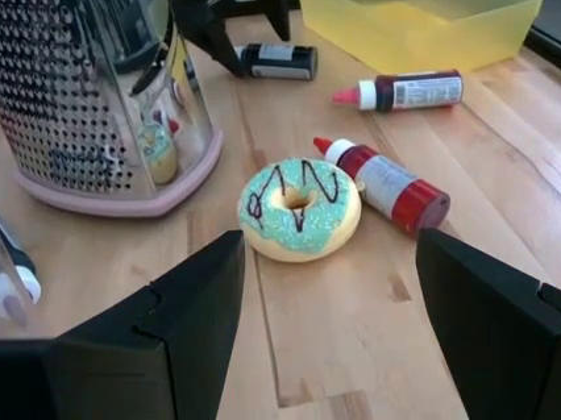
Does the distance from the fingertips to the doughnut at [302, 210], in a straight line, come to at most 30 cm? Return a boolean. true
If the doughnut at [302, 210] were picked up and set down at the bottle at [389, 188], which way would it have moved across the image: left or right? right
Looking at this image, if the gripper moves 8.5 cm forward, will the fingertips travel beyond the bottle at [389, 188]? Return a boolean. false
